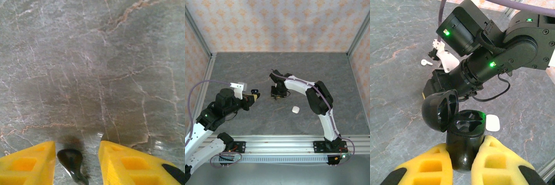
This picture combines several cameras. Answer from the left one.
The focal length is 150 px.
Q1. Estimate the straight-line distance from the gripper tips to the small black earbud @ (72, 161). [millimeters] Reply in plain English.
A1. Right now, the small black earbud @ (72, 161) is 10 mm from the gripper tips.

